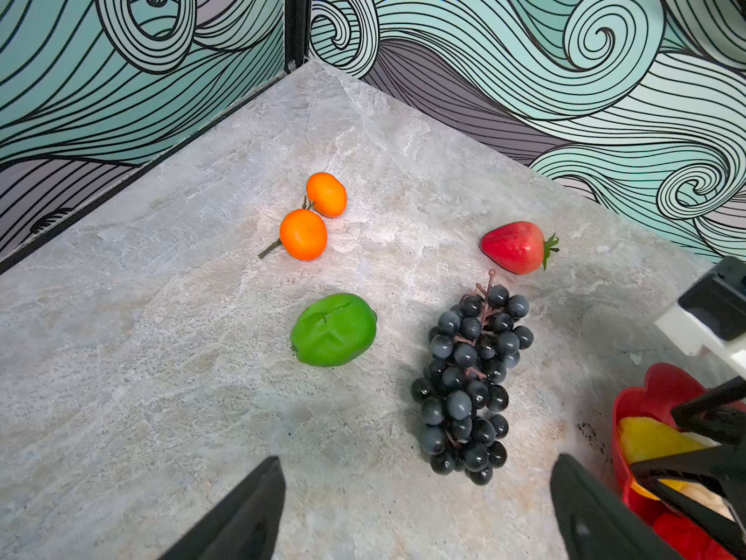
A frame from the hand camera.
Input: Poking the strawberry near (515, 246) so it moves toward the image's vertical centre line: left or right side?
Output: right
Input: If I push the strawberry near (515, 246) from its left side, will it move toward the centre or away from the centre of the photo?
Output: away from the centre
